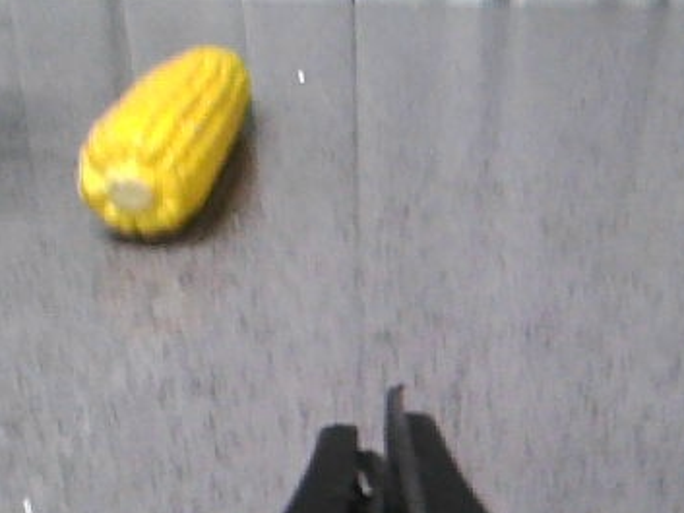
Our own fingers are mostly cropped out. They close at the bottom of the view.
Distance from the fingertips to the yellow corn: 11 inches.
